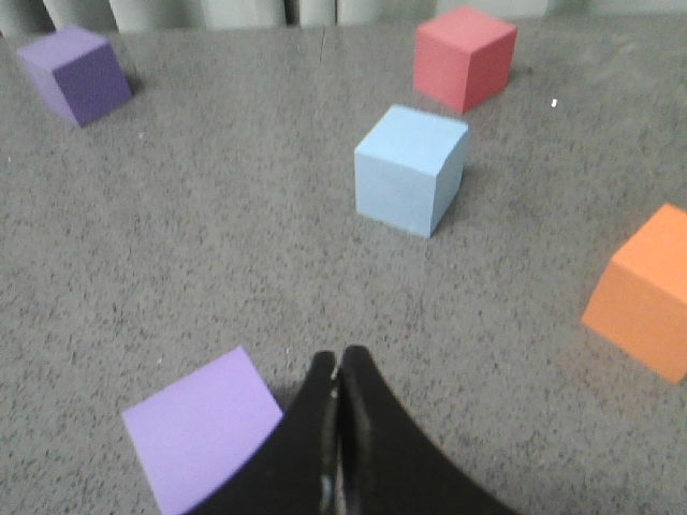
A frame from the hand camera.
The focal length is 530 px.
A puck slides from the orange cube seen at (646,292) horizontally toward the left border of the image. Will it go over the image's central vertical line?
Yes.
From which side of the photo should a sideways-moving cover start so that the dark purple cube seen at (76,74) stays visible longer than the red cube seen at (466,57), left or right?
Right.
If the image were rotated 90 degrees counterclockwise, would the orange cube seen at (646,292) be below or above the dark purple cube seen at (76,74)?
Above.
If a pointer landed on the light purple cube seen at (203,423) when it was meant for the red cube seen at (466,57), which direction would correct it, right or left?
Right.
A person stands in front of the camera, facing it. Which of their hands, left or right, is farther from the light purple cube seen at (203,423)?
Left.
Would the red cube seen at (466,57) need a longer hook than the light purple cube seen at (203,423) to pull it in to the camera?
Yes.
